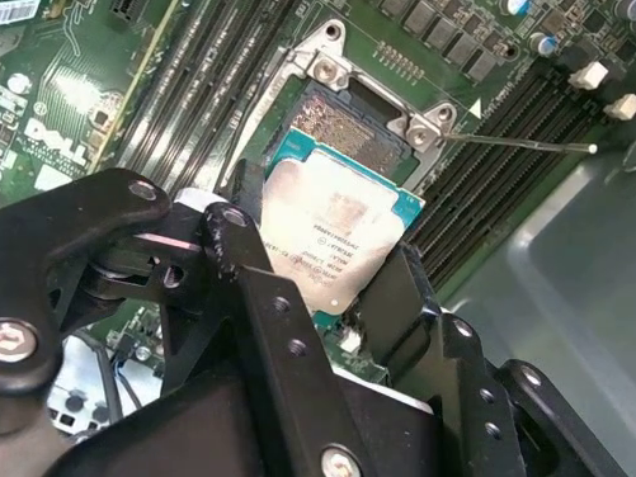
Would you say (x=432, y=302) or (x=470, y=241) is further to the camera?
(x=470, y=241)

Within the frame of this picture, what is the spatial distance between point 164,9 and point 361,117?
0.09 metres

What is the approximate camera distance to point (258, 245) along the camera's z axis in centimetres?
10.5

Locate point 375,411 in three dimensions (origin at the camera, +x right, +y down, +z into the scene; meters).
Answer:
(0.010, 0.029, 0.085)

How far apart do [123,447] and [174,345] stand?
0.05 metres

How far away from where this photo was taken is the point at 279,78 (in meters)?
0.20

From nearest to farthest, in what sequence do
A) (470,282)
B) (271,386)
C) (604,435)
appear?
(271,386), (604,435), (470,282)

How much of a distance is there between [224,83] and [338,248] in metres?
0.09

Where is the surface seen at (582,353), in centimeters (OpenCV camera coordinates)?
(9.2, 4.0, 17.8)

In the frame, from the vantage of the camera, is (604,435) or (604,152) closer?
(604,435)

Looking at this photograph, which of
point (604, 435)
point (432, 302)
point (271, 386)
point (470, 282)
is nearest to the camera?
point (271, 386)

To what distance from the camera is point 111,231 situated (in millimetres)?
89

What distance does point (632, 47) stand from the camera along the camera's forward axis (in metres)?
0.20

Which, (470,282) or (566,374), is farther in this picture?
(470,282)

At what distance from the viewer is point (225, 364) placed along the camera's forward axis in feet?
0.26

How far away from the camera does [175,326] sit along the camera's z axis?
10.5 cm

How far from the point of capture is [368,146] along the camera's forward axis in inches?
8.35

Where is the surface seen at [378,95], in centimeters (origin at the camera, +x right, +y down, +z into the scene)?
(2.4, -5.7, 20.4)

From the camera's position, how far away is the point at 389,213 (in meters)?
0.14

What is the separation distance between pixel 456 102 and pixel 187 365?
161 millimetres

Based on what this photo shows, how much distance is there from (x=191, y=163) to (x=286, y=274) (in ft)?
0.29

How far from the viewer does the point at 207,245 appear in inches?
4.07
